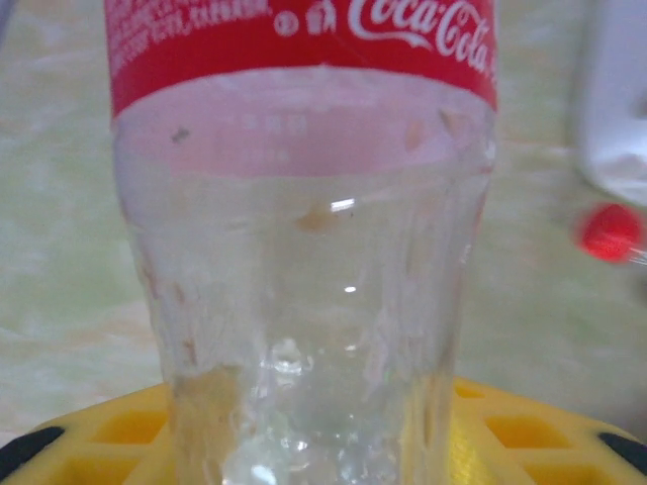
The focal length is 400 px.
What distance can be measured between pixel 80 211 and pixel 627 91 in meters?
0.305

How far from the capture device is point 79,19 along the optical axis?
23.3cm

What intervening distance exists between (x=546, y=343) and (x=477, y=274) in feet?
0.189

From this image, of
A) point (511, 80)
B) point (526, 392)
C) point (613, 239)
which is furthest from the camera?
point (511, 80)

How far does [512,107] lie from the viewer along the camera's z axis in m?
0.253

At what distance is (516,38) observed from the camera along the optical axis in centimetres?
26.0

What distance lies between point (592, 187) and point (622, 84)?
0.203 ft

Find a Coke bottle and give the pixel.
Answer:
(303, 253)

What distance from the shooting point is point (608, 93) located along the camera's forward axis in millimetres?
228

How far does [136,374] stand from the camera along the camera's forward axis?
209mm

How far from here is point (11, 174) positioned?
0.217 m

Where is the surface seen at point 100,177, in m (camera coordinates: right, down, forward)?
(-0.125, -0.036, 0.221)

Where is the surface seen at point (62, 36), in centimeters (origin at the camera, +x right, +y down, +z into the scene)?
(-15.3, -12.0, 23.0)

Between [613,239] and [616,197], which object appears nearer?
[613,239]

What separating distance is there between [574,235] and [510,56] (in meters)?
0.124

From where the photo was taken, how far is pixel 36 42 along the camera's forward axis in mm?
228

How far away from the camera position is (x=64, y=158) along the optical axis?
22.1 cm

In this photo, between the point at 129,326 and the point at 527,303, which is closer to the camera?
the point at 129,326
